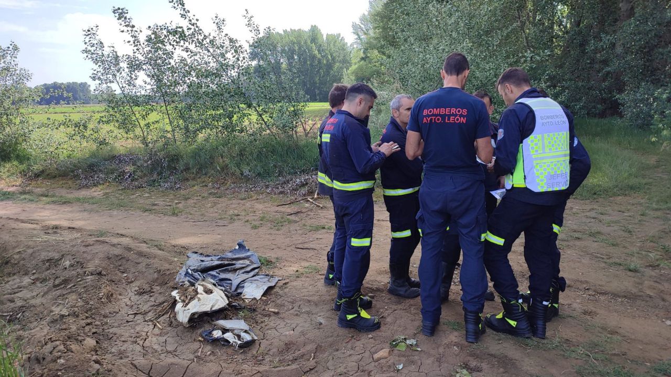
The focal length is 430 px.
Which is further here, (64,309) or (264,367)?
(64,309)

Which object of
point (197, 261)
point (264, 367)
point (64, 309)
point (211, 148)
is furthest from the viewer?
point (211, 148)

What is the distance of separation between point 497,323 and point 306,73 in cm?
6499

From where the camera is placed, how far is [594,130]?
12.9 metres

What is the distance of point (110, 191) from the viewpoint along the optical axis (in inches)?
434

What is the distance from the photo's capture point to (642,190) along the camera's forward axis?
853cm

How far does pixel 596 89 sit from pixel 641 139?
2.79 metres

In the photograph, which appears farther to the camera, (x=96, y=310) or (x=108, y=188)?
(x=108, y=188)

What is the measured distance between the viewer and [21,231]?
6875 millimetres

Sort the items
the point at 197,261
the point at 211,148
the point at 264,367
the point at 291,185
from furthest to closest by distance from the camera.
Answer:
the point at 211,148
the point at 291,185
the point at 197,261
the point at 264,367

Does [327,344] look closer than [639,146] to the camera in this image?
Yes

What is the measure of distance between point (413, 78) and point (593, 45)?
623 cm

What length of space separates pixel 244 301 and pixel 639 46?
43.4 feet

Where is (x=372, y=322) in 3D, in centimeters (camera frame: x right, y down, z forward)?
(35, 123, 400)

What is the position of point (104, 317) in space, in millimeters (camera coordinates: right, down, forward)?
(-2365, 1315, 4438)

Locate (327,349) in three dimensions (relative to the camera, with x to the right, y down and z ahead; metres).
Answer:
(-0.07, 1.41, 3.79)

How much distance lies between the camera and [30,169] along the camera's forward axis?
1293 centimetres

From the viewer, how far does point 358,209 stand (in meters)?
4.00

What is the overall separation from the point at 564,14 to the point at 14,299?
16.1 metres

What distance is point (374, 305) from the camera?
4520 millimetres

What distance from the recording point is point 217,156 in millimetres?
11578

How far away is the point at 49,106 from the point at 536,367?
52.5 feet

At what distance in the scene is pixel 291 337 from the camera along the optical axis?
4.01 metres
